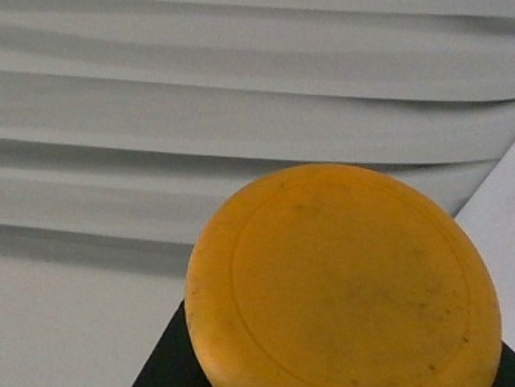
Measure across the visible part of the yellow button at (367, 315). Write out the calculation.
Real size ≈ 3.5 cm
Opposite edges: (186, 315), (498, 315)
Size in pixels = 498 - 186 = 312 px
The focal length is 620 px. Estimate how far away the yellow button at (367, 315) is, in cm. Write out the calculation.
Distance = focal length · real size / size in pixels = 620 · 3.5 / 312 = 7.0 cm
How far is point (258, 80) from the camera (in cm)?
51.8
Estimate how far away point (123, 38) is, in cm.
47.0
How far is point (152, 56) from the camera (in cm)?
48.9
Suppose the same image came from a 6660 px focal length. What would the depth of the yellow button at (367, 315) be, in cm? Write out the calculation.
Distance = focal length · real size / size in pixels = 6660 · 3.5 / 312 = 74.7 cm
